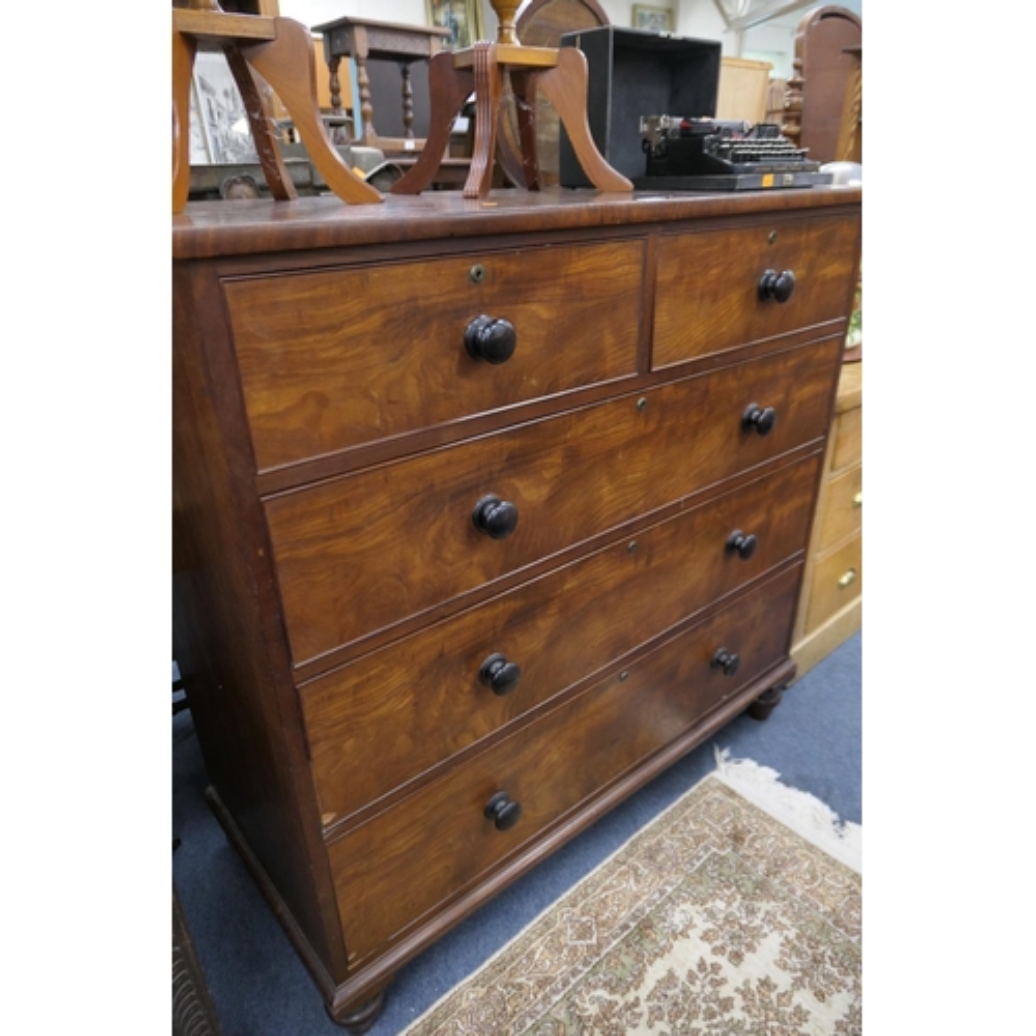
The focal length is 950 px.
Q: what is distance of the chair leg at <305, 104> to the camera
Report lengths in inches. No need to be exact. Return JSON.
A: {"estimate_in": 51}
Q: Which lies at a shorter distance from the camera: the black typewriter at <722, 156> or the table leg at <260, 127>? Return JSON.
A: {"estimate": "table leg"}
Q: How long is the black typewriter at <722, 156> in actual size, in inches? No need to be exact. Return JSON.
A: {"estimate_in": 14}
